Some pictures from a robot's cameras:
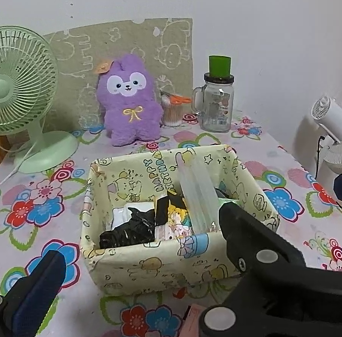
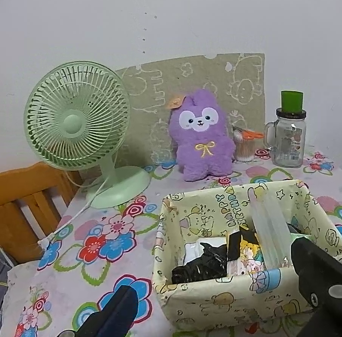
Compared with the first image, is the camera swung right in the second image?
No

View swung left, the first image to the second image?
Yes

